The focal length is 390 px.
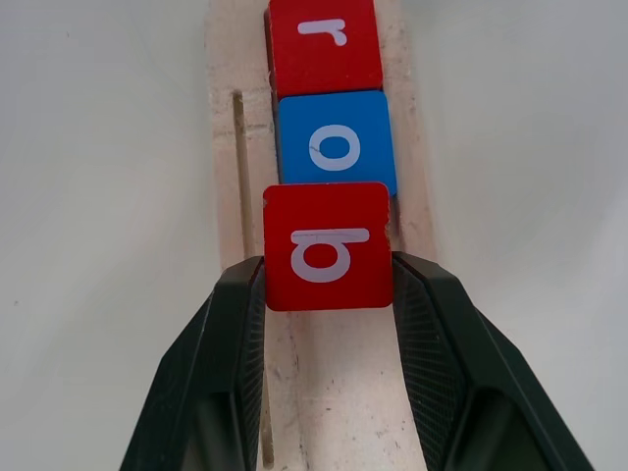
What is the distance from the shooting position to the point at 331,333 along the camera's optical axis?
0.106m

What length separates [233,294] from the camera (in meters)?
0.075

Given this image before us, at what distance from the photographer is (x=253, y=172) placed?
0.364 feet

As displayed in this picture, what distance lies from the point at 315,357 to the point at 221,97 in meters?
0.079

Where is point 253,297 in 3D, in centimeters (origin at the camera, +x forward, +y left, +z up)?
(7.8, 1.1, -1.3)

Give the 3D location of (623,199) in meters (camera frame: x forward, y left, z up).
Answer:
(0.114, -0.094, 0.011)

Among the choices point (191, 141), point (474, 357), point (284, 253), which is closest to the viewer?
point (474, 357)

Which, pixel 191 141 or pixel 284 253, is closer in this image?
pixel 284 253

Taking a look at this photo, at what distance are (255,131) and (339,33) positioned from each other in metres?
0.036

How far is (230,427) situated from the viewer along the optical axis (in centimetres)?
6.1

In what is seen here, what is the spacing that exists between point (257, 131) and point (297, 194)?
1.13 inches

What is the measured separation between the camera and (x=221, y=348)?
0.064 metres

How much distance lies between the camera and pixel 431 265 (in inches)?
3.45

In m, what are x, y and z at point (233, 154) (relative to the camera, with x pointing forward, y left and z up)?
(0.111, 0.022, 0.023)

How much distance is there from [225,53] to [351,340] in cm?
9.1

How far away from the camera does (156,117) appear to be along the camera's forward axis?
123 mm

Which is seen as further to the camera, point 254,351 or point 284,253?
point 284,253

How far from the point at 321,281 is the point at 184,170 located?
60 mm

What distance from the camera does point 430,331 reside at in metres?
0.069

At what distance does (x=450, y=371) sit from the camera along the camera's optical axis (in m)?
0.062

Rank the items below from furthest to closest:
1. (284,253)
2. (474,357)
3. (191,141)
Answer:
(191,141)
(284,253)
(474,357)
